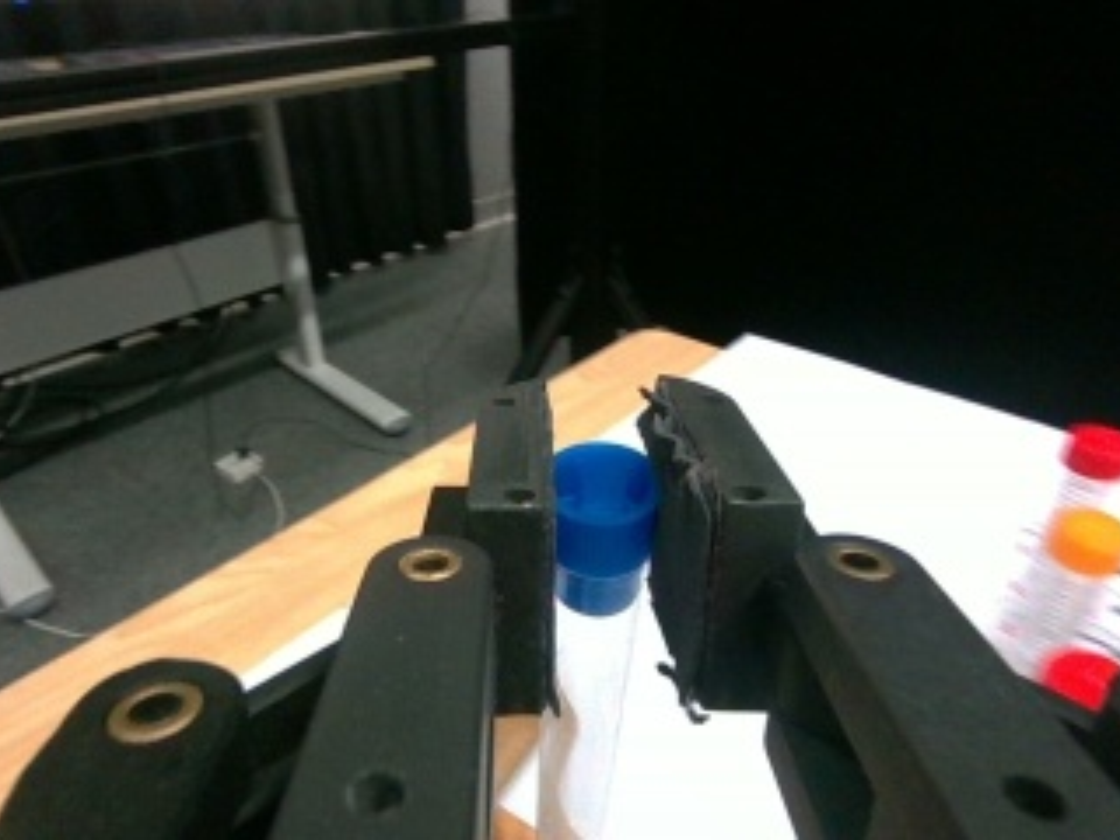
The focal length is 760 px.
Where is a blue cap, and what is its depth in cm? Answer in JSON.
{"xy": [603, 470], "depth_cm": 9.0}
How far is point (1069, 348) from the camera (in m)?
0.86
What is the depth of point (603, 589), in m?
0.09
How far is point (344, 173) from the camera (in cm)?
221.0
